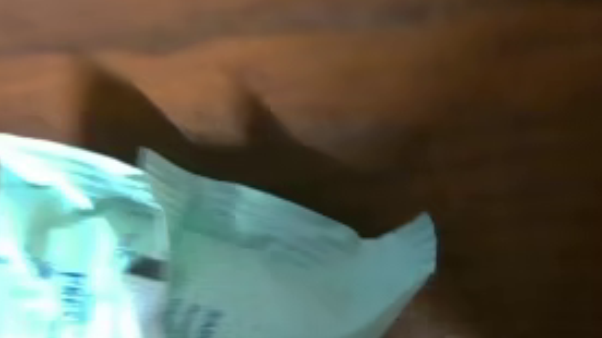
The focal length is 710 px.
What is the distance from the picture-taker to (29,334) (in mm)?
115

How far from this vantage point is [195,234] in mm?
102

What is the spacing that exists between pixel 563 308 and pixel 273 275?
43 millimetres

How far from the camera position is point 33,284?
0.378 ft

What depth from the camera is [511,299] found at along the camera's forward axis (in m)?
0.108

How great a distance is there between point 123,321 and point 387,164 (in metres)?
0.048

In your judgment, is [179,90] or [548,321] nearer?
[548,321]

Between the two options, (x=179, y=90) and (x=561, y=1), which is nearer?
(x=561, y=1)

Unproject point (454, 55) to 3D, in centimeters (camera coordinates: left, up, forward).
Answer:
(-2.4, 1.7, 11.2)

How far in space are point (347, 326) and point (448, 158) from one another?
0.105 feet

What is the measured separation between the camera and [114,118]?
140 millimetres

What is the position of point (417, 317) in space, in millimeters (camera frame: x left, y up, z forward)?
(-19, -24, 114)

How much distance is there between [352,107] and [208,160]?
29mm

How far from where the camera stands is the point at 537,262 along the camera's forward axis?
0.106m

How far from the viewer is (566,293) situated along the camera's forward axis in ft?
0.343

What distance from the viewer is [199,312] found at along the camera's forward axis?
9.4cm

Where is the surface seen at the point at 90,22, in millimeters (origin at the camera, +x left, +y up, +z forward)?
(42, 29, 143)

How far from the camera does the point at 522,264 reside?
107 millimetres

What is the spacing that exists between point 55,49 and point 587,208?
106 mm

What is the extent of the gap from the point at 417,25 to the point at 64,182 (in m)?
0.063
